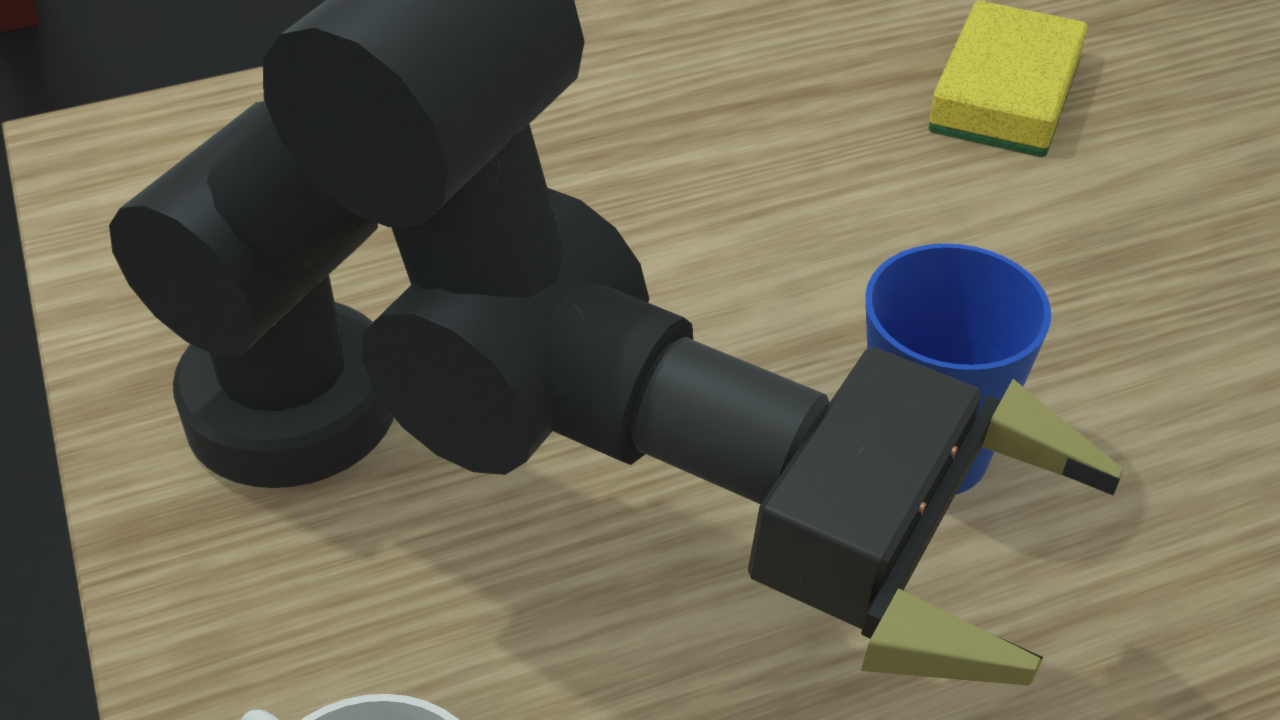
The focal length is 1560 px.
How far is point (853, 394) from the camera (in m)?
0.600
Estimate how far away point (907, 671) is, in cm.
53.3
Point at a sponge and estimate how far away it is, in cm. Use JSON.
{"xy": [1008, 78], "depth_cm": 95.9}
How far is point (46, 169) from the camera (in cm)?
94.8
